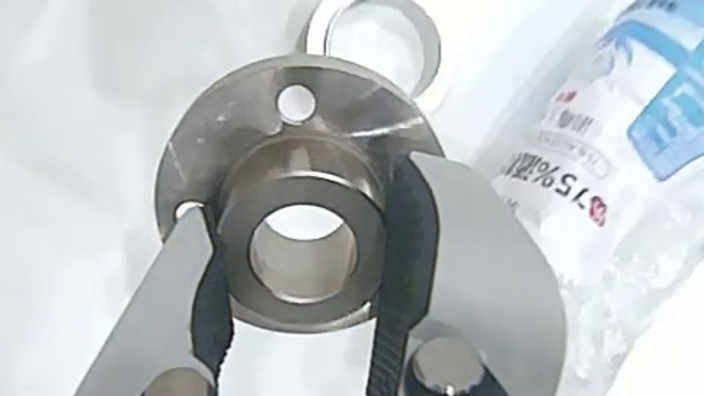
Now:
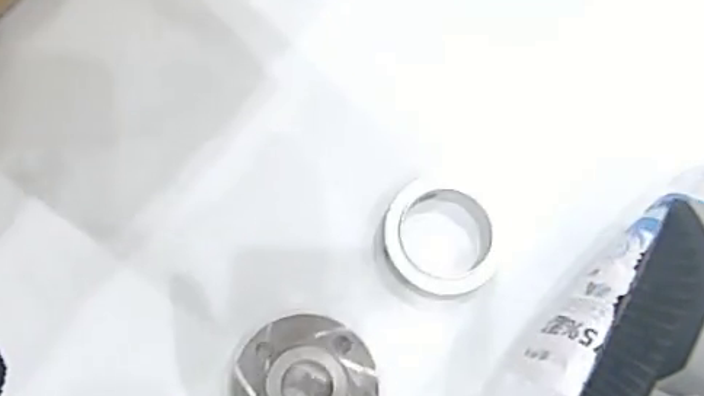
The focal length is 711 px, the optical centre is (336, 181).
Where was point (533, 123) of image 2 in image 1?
out of view
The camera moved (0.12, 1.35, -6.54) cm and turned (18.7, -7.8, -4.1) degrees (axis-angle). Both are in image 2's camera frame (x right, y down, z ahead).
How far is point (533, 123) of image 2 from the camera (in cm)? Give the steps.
Match in image 1: out of view, so can't triangulate
Estimated depth ≈ 30.5 cm
